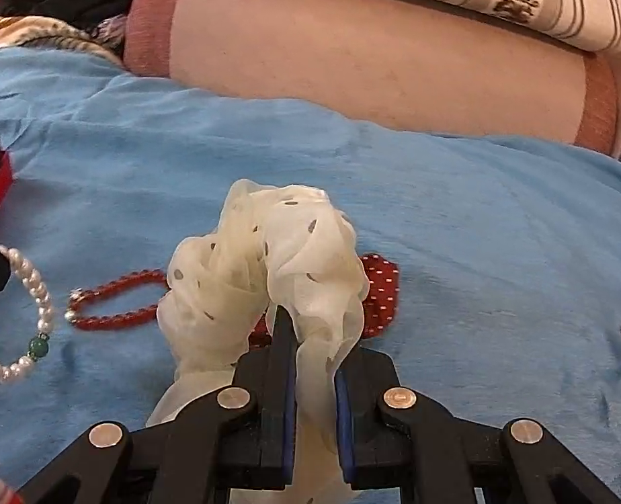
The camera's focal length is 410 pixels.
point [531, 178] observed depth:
45 cm
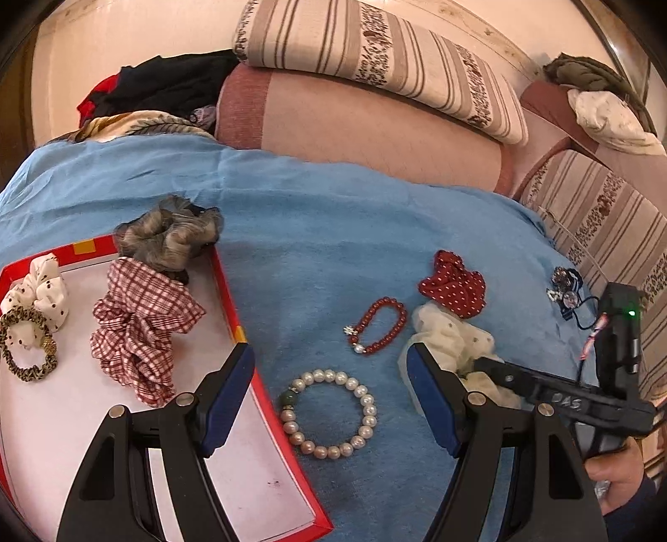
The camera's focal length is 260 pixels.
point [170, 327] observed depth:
13 cm
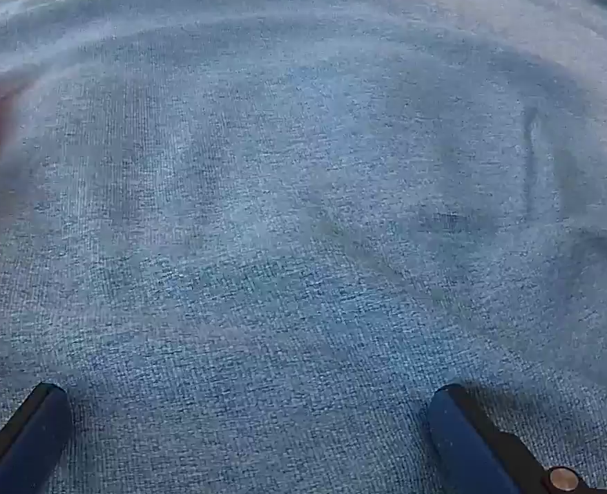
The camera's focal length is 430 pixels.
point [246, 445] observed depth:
9 cm
